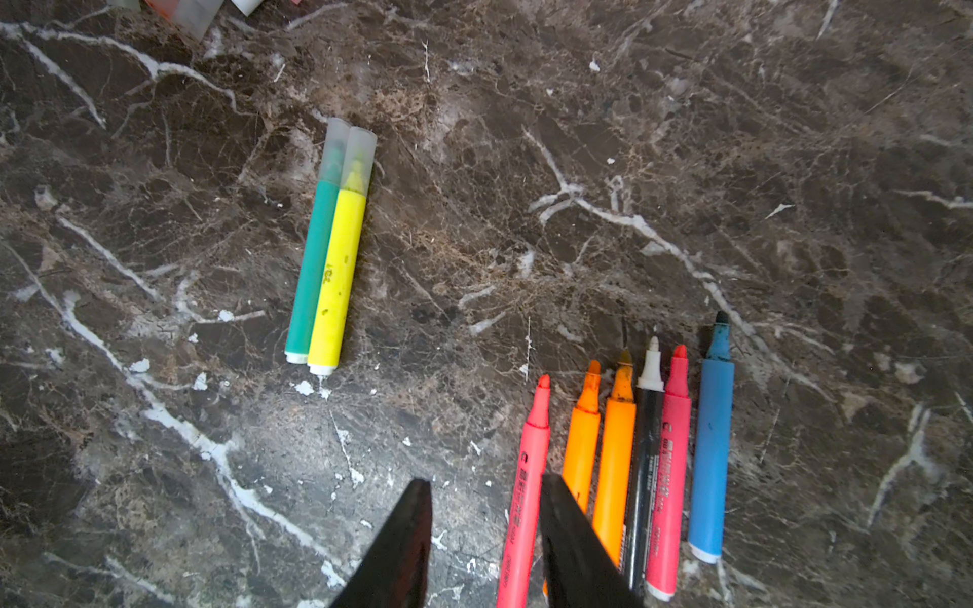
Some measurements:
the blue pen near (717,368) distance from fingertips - 6.1 inches
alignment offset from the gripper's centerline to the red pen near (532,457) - 1.0 inches right / 2.5 inches down
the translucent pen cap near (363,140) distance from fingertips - 7.4 inches
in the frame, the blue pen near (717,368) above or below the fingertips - above
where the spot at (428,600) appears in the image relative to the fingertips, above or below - below
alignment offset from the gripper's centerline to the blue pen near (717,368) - 4.9 inches right / 1.0 inches down
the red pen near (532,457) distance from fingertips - 3.8 inches
